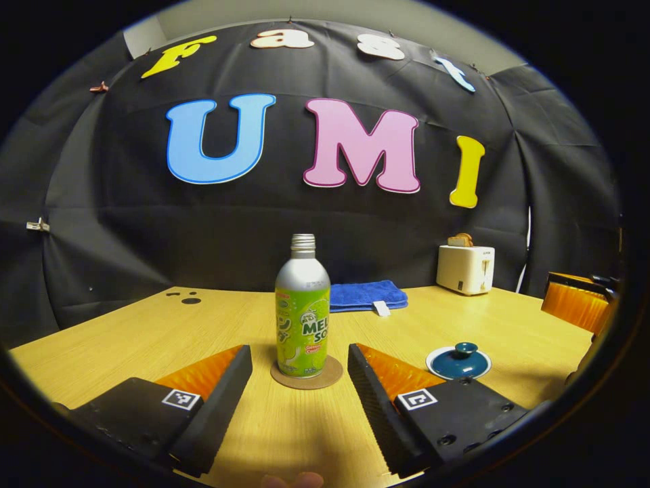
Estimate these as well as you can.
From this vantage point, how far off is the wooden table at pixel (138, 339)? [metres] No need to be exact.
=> approximately 0.22 metres
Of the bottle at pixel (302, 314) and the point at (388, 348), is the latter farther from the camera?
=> yep
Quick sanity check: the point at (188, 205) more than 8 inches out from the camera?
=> yep
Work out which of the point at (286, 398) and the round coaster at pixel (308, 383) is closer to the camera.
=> the point at (286, 398)
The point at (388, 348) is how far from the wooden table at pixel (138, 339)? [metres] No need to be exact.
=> approximately 0.41 metres
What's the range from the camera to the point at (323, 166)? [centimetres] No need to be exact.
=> approximately 51 centimetres
